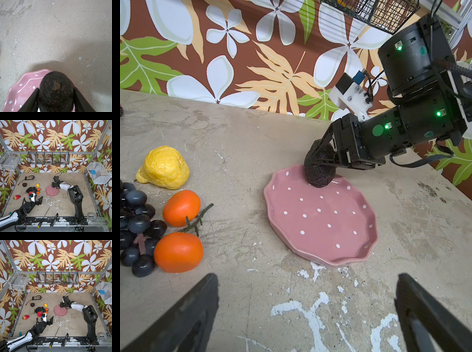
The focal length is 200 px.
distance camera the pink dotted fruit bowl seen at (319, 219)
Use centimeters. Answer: Roughly 32.0 centimetres
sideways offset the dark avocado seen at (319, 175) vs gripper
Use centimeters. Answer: Right: 2.6 centimetres
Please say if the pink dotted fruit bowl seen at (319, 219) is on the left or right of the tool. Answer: Right
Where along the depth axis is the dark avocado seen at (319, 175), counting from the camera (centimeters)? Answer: Roughly 34.9 centimetres
